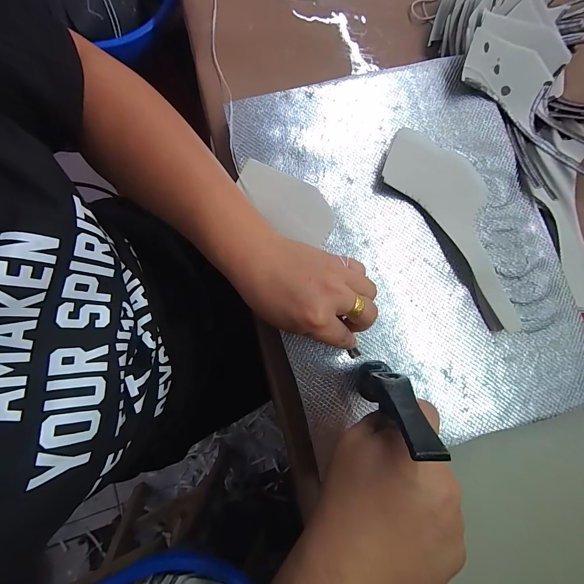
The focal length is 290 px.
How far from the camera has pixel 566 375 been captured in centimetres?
29.7

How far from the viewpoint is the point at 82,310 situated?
0.187m

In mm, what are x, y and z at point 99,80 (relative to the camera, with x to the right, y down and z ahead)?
(-145, -160, 215)

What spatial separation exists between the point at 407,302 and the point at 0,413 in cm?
30.9

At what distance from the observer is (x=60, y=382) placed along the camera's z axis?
0.168 m

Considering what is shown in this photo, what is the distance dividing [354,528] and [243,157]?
0.320 meters

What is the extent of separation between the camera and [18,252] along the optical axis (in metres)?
0.155

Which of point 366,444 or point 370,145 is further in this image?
point 370,145

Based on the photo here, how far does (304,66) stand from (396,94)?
126mm

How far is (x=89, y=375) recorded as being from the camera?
17.8cm

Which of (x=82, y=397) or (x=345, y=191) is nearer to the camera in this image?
(x=82, y=397)

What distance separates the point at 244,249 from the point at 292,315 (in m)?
0.064

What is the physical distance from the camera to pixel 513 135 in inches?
13.00

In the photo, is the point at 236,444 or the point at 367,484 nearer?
the point at 367,484

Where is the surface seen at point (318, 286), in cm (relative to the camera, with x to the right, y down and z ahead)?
(2.0, -0.4, 21.8)

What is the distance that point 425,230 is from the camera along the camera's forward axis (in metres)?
0.309

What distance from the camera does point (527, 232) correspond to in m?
0.311

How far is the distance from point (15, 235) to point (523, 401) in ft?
1.389

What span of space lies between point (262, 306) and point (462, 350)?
8.21 inches

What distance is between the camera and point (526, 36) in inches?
11.91

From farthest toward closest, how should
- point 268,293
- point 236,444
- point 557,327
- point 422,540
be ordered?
1. point 236,444
2. point 557,327
3. point 268,293
4. point 422,540

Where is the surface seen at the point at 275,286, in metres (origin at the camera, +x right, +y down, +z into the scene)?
(-0.012, -0.005, 0.225)

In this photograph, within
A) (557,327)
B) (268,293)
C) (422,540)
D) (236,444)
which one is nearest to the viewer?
(422,540)
